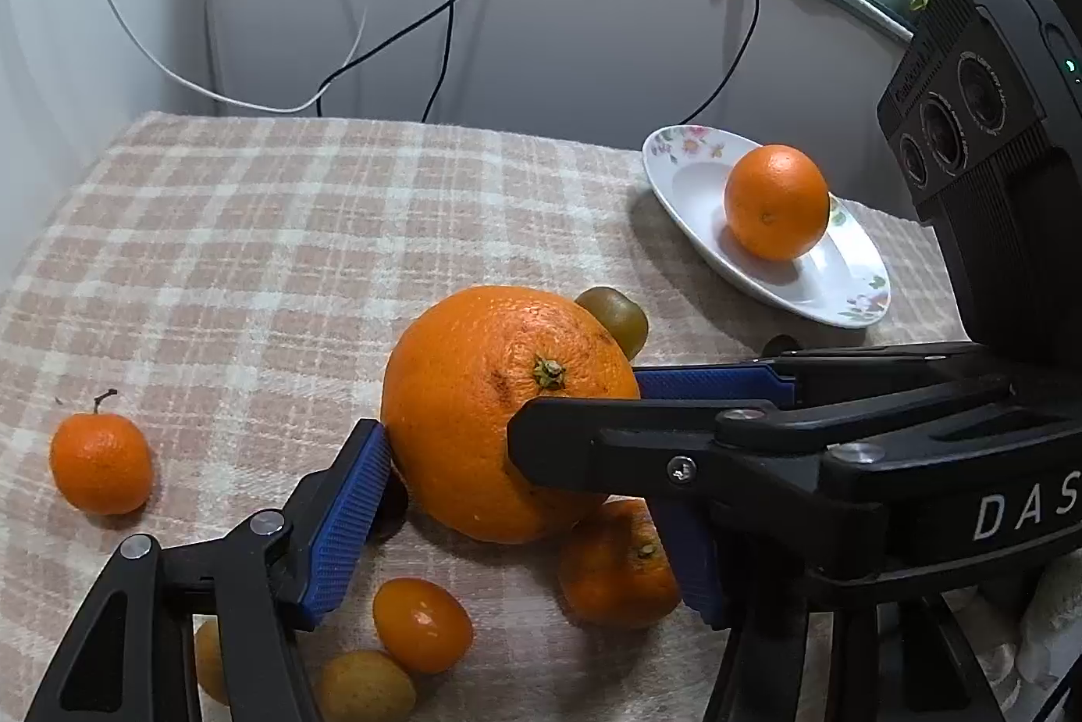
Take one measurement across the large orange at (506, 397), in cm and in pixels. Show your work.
Actual span ≈ 6.6 cm
Opposite edges: (459, 532), (544, 291)
Span in the image = √((544 − 459)² + (532 − 291)²) = 256 px
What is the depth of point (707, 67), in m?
0.43
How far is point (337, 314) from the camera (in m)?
0.18
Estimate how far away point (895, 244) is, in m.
0.35
